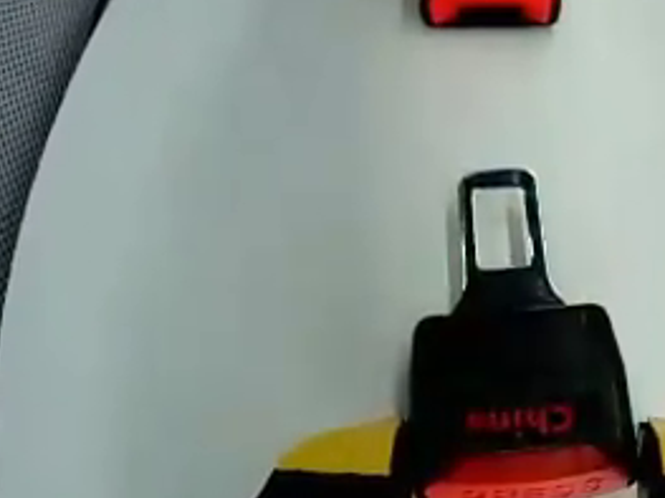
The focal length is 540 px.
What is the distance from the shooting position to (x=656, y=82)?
150mm

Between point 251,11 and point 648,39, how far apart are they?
0.518 ft

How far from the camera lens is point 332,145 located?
0.170 meters

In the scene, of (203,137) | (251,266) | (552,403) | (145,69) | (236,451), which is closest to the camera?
(552,403)

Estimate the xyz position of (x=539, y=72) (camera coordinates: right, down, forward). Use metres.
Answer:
(0.067, -0.059, 0.162)

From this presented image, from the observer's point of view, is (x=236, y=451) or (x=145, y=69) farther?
(x=145, y=69)

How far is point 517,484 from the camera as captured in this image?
0.104m

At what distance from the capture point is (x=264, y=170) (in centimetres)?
17.2

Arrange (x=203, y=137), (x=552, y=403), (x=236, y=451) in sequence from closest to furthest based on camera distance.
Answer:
1. (x=552, y=403)
2. (x=236, y=451)
3. (x=203, y=137)

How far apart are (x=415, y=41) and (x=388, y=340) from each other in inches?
4.17

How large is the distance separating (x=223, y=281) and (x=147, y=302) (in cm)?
2.8

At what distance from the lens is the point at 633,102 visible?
149 millimetres

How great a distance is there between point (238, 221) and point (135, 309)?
0.045 metres

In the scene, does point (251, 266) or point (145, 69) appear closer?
point (251, 266)

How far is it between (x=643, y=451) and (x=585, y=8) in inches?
6.23

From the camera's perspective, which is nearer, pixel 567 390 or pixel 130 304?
pixel 567 390

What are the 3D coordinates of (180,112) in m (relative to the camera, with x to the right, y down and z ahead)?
(-0.059, -0.048, 0.193)

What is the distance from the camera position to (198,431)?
0.144 metres

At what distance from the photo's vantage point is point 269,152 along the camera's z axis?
0.573 ft

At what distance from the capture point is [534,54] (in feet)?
0.544

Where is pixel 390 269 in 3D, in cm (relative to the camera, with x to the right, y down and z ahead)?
(1.6, 0.6, 14.8)

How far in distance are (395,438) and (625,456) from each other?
51mm

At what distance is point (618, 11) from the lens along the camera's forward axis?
16.6 centimetres
